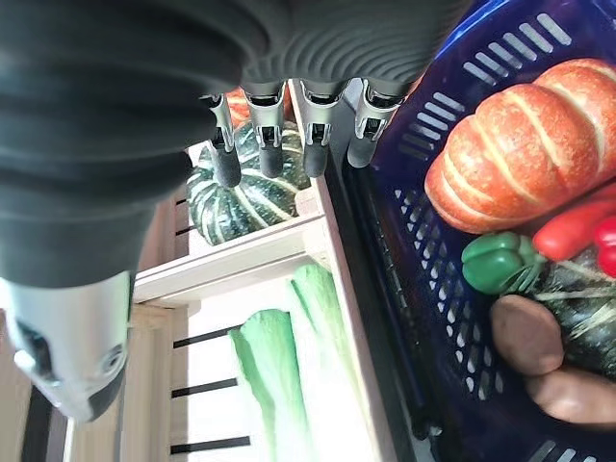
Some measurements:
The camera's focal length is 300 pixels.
line length the surface at (196,365) to the surface at (596,135):
504 mm
line length the surface at (160,335) to the surface at (28,232):
449 mm
line length the surface at (269,353) to the surface at (461,77):
380 mm
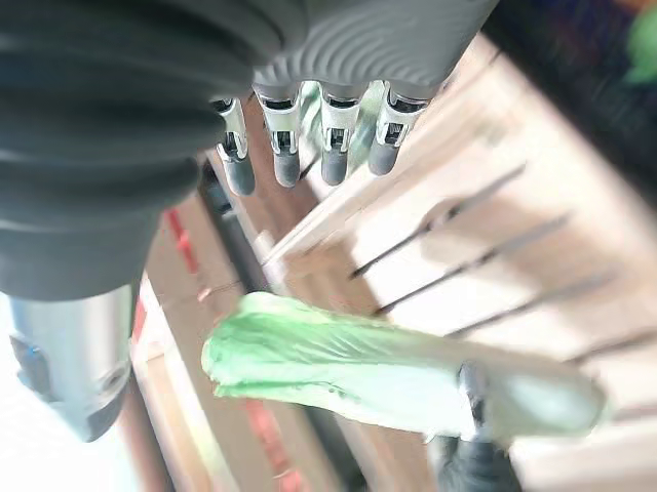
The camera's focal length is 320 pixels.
line length the surface at (417,366) to the surface at (89,173):
181 mm
line length the surface at (119,324) to the surface at (386,309):
565 mm
line length the surface at (619,381) to the surface at (629,62):
391 mm
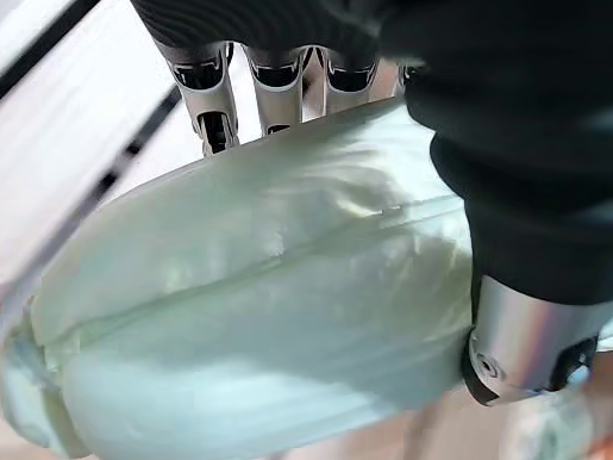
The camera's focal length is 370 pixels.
line length the surface at (60,207) to the surface at (225,383):
244 mm
line length the surface at (563,256) to the surface at (157,181):
108 mm
line length the surface at (1,362) to the surface at (241,370):
82 mm
